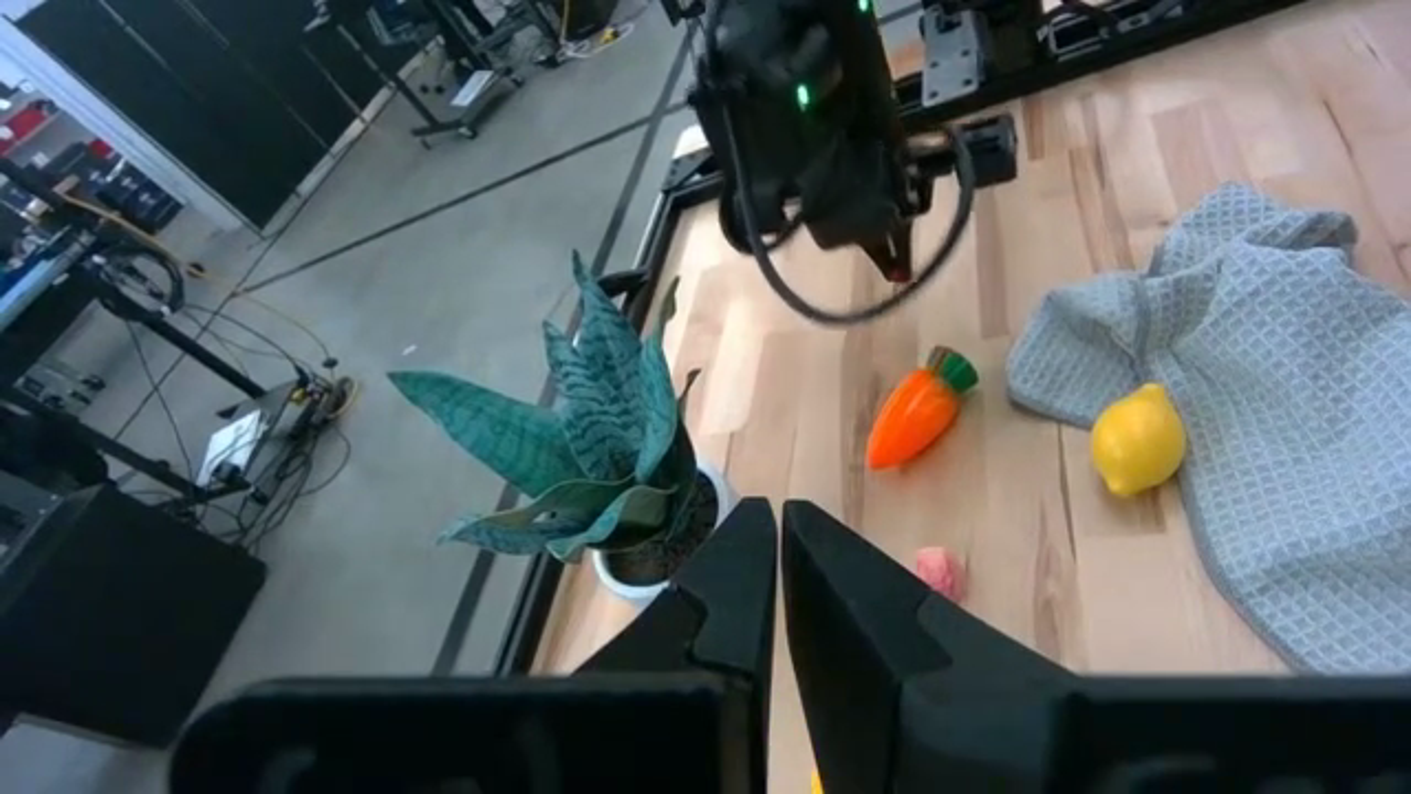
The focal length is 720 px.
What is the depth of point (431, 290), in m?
3.047
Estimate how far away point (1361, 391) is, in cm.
32.9
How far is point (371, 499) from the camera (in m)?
2.327
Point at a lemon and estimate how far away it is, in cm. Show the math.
Position in the image: (1138, 431)
Endpoints: (1115, 401), (1160, 482)
Span in the image = √((1160 - 1115)² + (482 - 401)²) = 93 px
Real span ≈ 4.6 cm
Distance = focal length × real span / span in the image = 720 × 4.6 / 93 = 35.6 cm
